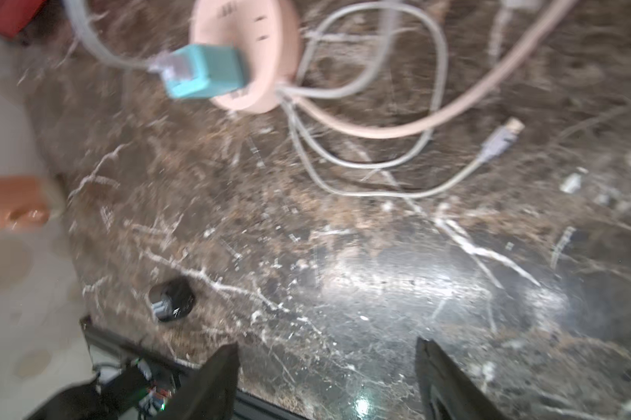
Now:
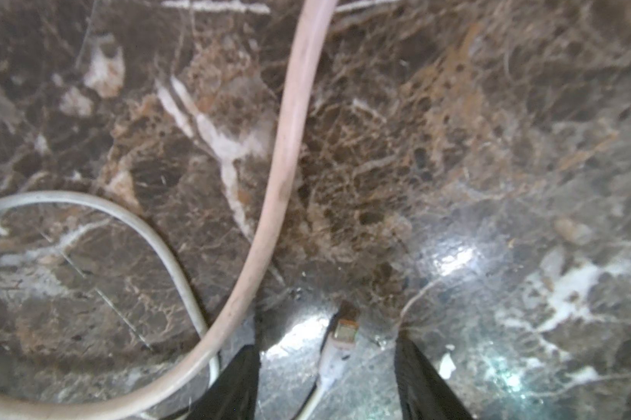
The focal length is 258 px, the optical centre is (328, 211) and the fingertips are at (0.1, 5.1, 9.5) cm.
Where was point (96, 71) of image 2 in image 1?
out of view
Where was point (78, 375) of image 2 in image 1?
[343, 116]
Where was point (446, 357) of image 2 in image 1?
[573, 176]
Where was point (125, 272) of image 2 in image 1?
[409, 61]
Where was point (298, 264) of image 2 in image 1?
[512, 83]
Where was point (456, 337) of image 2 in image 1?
[589, 164]
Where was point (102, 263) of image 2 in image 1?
[398, 52]
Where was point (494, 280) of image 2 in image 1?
out of view
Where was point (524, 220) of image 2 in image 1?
out of view
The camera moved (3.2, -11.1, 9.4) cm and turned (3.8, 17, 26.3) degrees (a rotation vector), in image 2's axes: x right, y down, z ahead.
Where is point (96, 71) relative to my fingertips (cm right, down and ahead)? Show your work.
Same point in image 1: out of view, so can't triangulate
Depth ~ 7.8 cm
Right of the camera ~ -7.1 cm
Down from the camera ~ -4.0 cm
From the fingertips = (right, down, depth) - fingertips = (-7.1, -4.0, 7.8) - (0.1, 5.1, 9.5) = (-7.2, -9.1, -1.7) cm
Between the fingers? no
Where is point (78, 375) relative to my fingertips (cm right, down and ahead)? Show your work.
Same point in image 1: (343, 116)
Lens distortion: small, but non-square pixels can throw off triangulation
Depth ~ 11.3 cm
Right of the camera ~ -11.0 cm
Down from the camera ~ 6.8 cm
From the fingertips = (right, down, depth) - fingertips = (-11.0, 6.8, 11.3) - (0.1, 5.1, 9.5) = (-11.1, 1.7, 1.8) cm
Between the fingers? no
